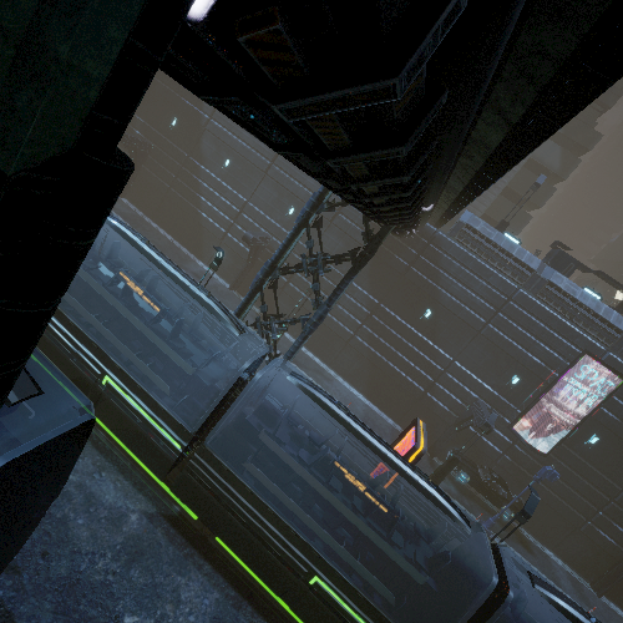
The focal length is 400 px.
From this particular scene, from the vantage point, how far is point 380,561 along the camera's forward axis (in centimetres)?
1318

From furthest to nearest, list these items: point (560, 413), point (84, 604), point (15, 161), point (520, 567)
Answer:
1. point (560, 413)
2. point (520, 567)
3. point (84, 604)
4. point (15, 161)

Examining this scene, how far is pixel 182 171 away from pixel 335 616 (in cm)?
2810

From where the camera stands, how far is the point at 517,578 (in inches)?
854

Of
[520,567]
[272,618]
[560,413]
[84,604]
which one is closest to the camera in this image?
[84,604]

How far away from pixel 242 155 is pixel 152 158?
7643mm

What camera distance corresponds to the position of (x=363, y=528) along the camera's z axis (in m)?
11.1

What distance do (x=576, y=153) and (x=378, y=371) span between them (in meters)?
28.9

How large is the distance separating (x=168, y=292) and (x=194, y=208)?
9.52 m

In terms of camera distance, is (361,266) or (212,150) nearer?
(361,266)

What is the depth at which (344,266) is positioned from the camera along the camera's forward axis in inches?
1089

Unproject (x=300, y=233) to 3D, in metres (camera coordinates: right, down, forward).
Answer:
(-0.43, -2.99, 14.97)

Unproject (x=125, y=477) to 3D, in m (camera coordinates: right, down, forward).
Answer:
(-6.08, 5.36, 13.11)

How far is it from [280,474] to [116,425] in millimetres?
5481

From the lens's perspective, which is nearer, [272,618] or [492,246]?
[272,618]

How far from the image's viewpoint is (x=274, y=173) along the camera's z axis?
27.7 meters

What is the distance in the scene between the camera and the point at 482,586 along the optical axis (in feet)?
35.5

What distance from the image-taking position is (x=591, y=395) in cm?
2504

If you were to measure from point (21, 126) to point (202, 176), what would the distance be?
100ft

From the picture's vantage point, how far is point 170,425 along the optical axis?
11909 mm

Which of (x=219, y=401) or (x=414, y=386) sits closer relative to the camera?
(x=219, y=401)

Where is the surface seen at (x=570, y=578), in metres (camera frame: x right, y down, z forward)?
(15.31, 15.79, 25.67)

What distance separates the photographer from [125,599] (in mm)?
10465
